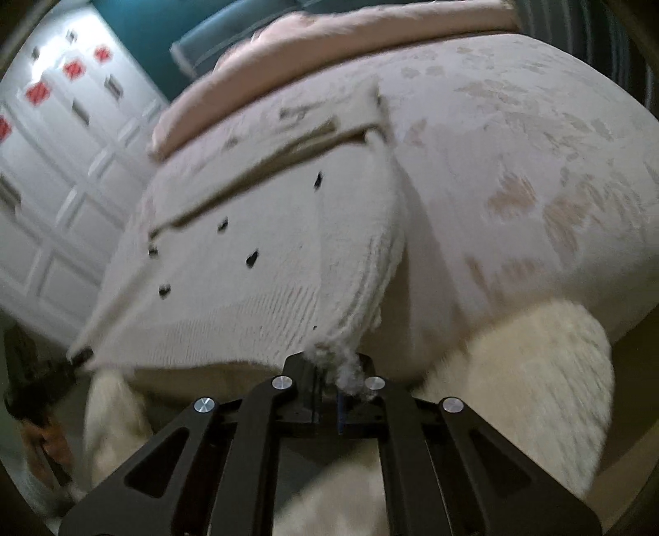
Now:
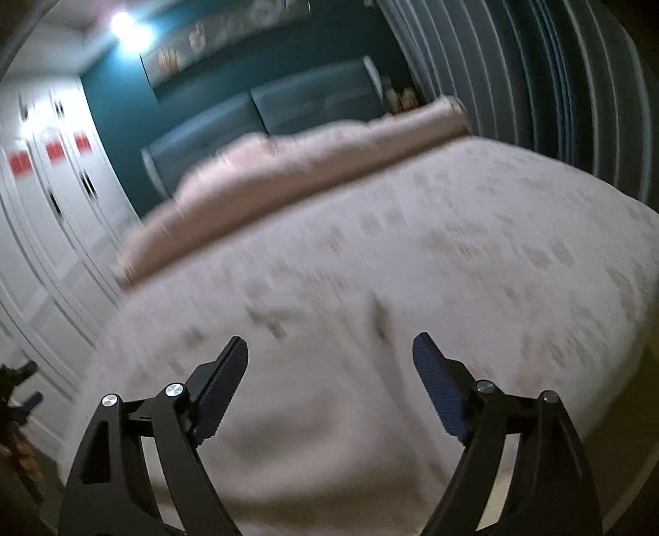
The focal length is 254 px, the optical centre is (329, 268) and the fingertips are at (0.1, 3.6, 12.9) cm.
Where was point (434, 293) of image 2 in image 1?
[469, 119]
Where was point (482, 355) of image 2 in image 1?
[517, 169]
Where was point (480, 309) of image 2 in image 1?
[516, 137]
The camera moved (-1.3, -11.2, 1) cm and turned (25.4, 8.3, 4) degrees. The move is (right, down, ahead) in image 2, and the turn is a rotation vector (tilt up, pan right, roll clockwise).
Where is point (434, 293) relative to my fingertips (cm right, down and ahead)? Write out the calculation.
Match in image 1: (469, 119)
Lens distortion: too large to triangulate
Depth ≈ 33.9 cm
Right of the camera ≈ 14.9 cm
Down from the camera ≈ 3.6 cm
Offset = (right, down, depth) − fingertips = (14.9, 3.6, 33.9) − (0.1, 3.6, 12.9) = (14.8, 0.0, 21.0) cm
If I closed now, would that point be between the fingertips? no
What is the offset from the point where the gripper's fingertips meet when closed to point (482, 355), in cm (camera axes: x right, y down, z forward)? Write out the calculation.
Match in image 1: (517, 169)
Lens distortion: too large to triangulate
Depth ≈ 23.5 cm
Right of the camera ≈ 17.1 cm
Down from the camera ≈ 9.8 cm
Offset = (right, down, depth) − fingertips = (17.1, 9.8, 23.5) − (0.1, 3.6, 12.9) = (17.0, 6.2, 10.6) cm
If I closed now, would that point be between the fingertips? no
